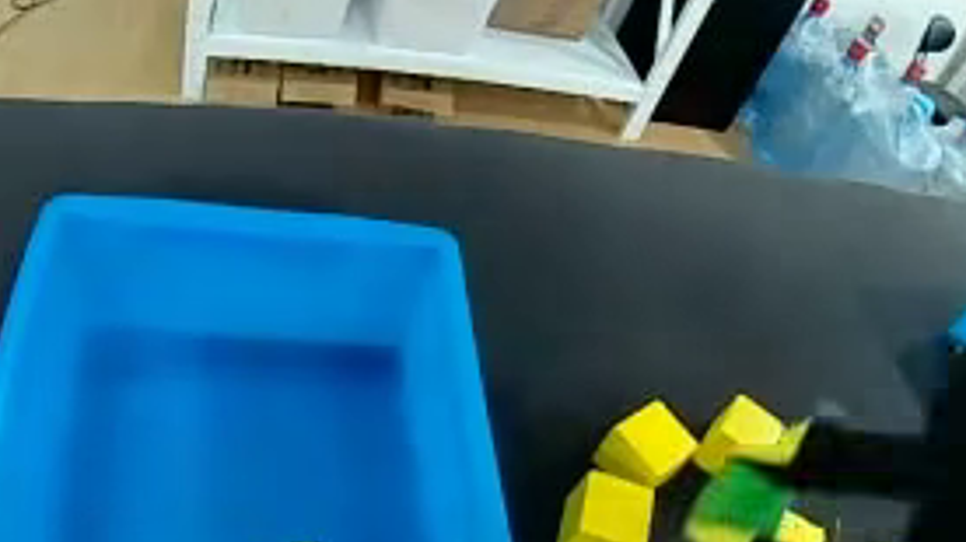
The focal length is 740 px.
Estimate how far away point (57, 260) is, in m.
0.223
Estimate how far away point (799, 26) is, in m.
1.978
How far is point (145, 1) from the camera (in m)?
1.532
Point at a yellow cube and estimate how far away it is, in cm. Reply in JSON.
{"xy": [607, 512], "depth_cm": 29.0}
